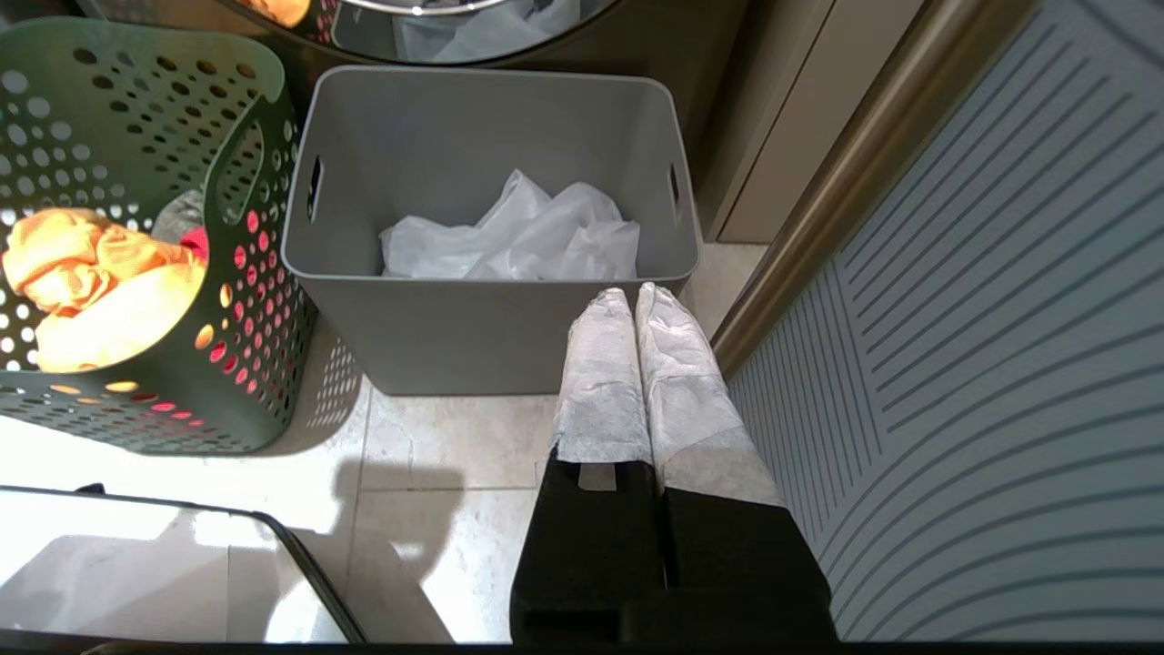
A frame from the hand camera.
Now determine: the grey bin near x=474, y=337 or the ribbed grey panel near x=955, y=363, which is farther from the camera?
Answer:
I think the grey bin.
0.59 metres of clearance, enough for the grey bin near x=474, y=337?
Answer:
yep
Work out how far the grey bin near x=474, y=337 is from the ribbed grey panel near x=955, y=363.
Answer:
425 millimetres or so.
